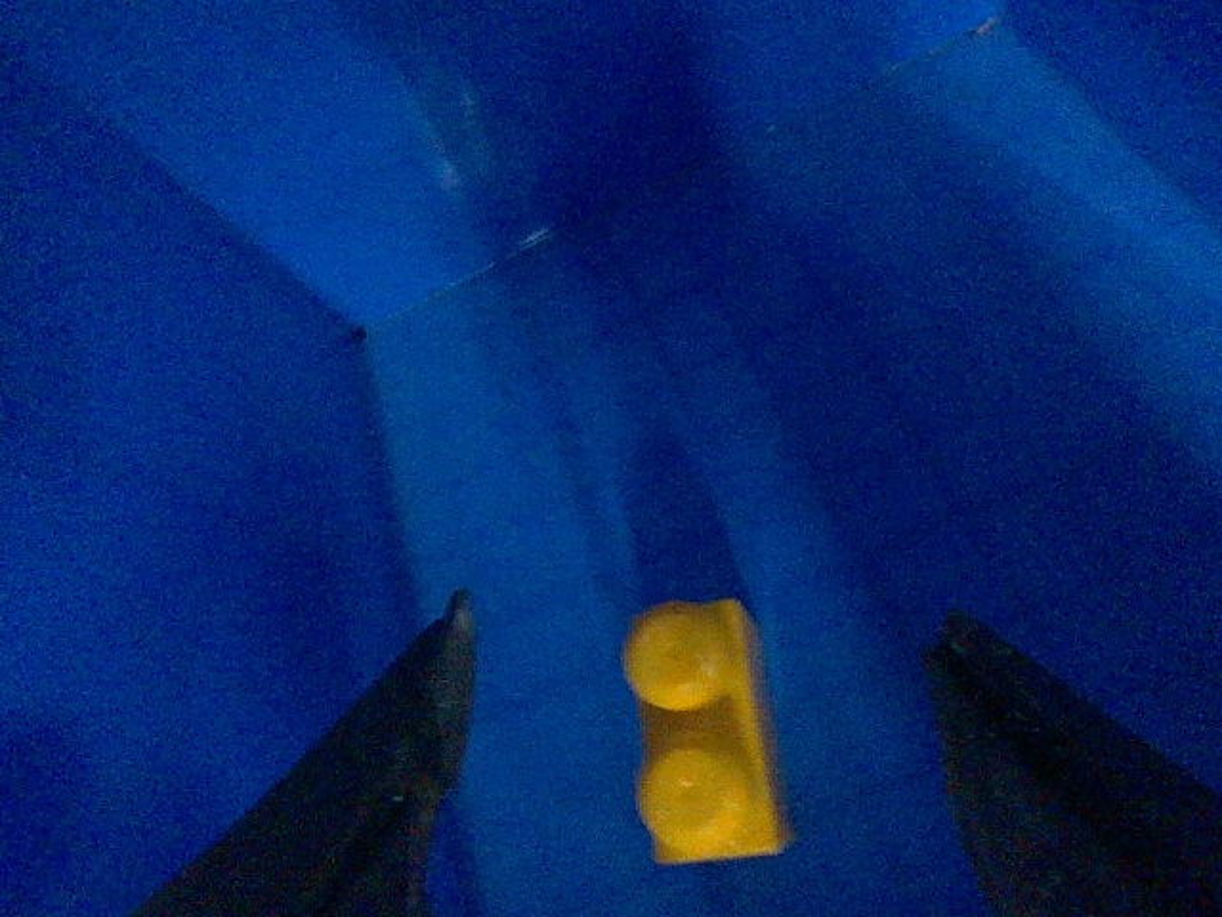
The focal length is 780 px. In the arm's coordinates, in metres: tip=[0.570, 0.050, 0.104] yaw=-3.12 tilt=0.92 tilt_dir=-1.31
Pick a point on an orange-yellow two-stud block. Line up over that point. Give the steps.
Orange-yellow two-stud block: at (703, 730)
Spot straight below the gripper: (816, 708)
Gap right in the image ≈ -0.024 m
Gap up in the image ≈ -0.006 m
Image right, in the arm's axes = (cos(yaw), sin(yaw)) = (cos(-3.12), sin(-3.12)) = (-1.000, -0.022)
Image up, in the arm's axes = (-sin(yaw), cos(yaw)) = (0.022, -1.000)
Move = gap right · image right + gap up · image up = -0.024 · (-1.000, -0.022) + (-0.006) · (0.022, -1.000) = (0.024, 0.007) m
Target = tip + move = (0.570, 0.050) + (0.024, 0.007) = (0.594, 0.057) m
Distance to move = √(0.024² + 0.007²) = 0.025 m
Lined up already (within 0.02 m)? 0.025 ≥ 0.02, so no
